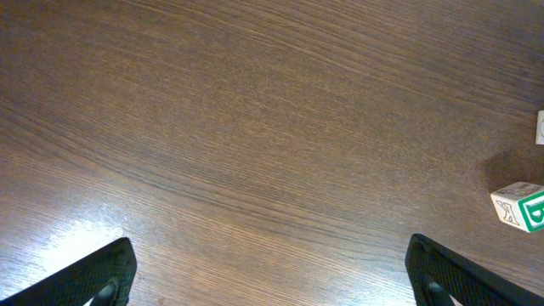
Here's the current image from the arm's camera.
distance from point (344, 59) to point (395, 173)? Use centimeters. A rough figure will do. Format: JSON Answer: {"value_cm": 12}
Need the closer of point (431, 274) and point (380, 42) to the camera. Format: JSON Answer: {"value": "point (431, 274)"}
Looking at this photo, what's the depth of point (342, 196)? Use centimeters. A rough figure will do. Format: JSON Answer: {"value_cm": 27}
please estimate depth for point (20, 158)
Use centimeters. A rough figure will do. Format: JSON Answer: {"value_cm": 28}
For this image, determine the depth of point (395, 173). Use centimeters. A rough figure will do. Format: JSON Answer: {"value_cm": 26}
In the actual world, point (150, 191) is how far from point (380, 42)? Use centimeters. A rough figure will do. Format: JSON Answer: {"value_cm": 26}
